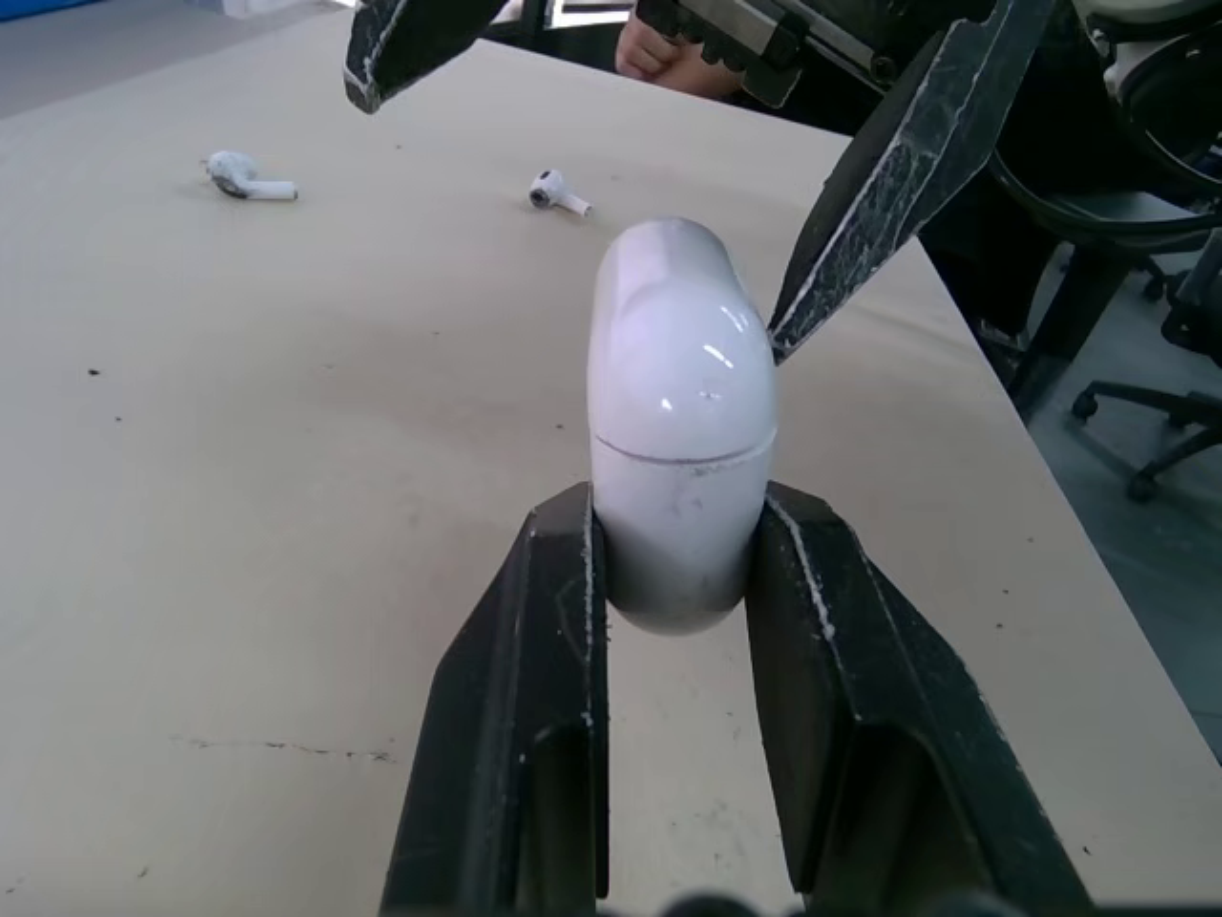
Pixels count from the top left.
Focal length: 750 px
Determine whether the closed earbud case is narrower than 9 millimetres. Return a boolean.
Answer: false
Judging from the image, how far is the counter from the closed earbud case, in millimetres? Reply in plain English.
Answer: The real-world distance between the counter and the closed earbud case is approximately 114 millimetres.
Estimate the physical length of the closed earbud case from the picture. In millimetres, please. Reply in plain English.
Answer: A ruler laid along the closed earbud case would read about 50 millimetres.
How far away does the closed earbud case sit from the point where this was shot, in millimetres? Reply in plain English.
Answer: In camera coordinates, the closed earbud case has a depth of 73 millimetres.
